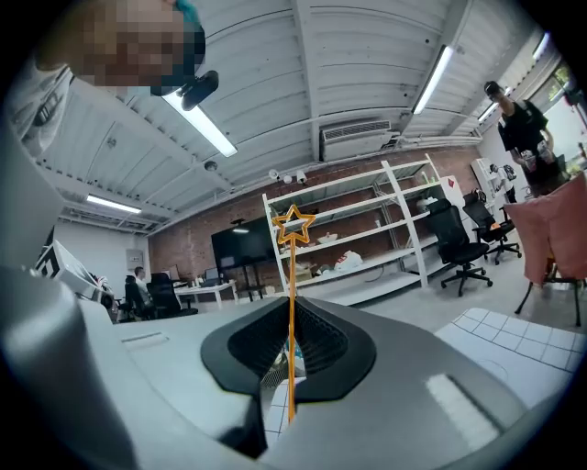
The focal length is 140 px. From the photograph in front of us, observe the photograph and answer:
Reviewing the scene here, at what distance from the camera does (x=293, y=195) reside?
6.617ft

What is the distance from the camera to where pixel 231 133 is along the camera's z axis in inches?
66.91

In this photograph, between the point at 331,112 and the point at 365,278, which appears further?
the point at 365,278

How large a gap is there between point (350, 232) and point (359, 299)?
115.2 cm

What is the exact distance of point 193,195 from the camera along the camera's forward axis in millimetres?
2903

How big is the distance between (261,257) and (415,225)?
110.70 inches

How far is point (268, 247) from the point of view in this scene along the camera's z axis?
2.17 m

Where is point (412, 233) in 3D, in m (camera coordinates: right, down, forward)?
(1.663, 0.031, 1.607)

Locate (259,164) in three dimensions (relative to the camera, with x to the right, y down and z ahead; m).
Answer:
(-0.700, -1.343, 2.601)

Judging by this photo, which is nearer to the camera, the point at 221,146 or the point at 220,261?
the point at 221,146

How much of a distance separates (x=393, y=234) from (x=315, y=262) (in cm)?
149.3

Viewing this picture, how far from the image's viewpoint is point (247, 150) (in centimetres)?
213.5

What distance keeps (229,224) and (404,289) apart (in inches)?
135.12

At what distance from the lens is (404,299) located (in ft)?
4.71

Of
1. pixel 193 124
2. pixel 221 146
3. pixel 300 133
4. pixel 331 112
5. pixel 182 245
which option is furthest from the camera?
pixel 182 245

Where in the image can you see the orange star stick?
(293, 275)

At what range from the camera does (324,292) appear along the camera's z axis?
2.27 metres

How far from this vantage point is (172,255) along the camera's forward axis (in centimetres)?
307.3
